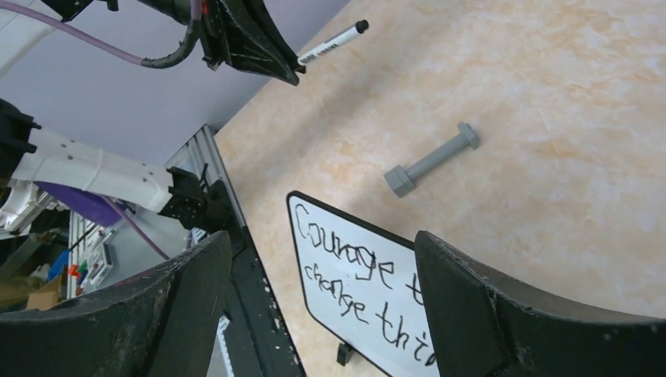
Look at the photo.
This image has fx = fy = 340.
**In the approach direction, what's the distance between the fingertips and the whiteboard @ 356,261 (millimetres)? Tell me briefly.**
Depth-wise, along the approach, the whiteboard @ 356,261 lies in front of the fingers by 90mm.

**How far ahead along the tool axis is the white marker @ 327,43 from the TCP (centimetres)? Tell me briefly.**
Looking down the gripper's axis, the fingertips are behind the white marker @ 327,43 by 24.4cm.

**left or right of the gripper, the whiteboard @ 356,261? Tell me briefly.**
The side of the gripper that the whiteboard @ 356,261 is on is the right.

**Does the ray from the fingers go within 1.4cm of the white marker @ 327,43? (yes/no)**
no

